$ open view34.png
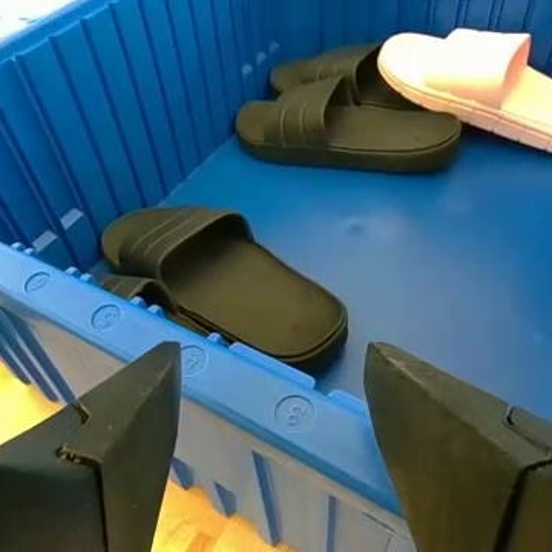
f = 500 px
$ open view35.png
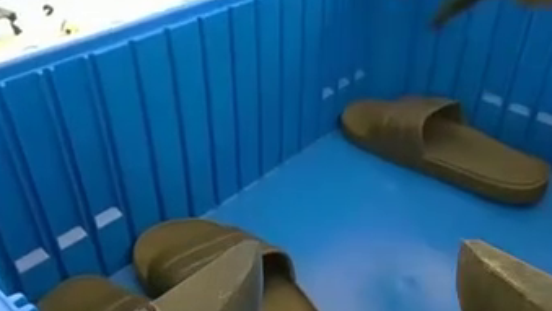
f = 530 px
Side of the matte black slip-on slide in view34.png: left.
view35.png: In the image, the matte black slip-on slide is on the right.
